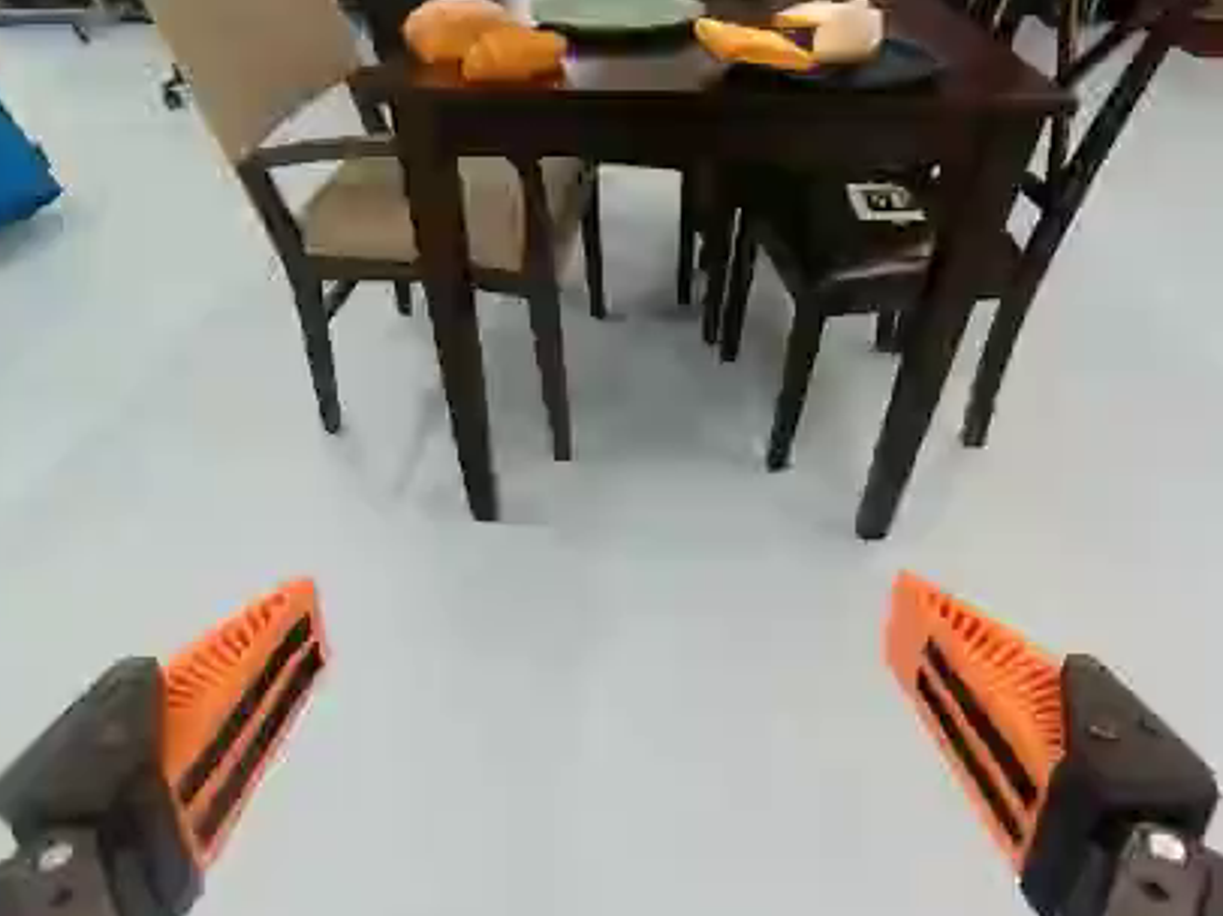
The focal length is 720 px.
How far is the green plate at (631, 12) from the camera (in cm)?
100.9
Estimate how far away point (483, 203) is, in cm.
111.4
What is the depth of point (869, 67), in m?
0.824
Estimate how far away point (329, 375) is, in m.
1.396
